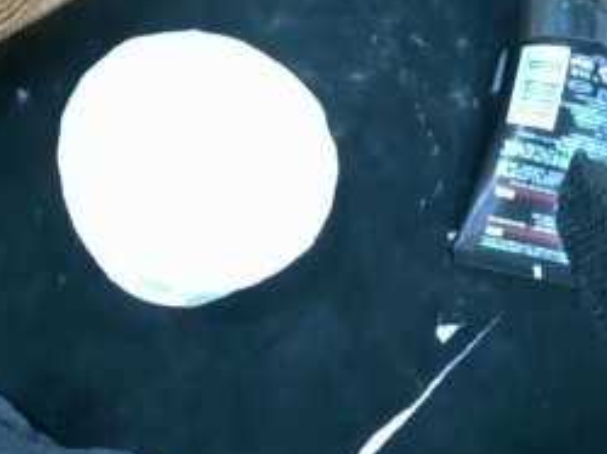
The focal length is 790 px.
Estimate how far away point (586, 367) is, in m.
0.331
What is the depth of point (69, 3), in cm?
34.3
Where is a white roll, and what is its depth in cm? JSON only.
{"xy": [197, 142], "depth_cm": 29.0}
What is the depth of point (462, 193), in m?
0.349
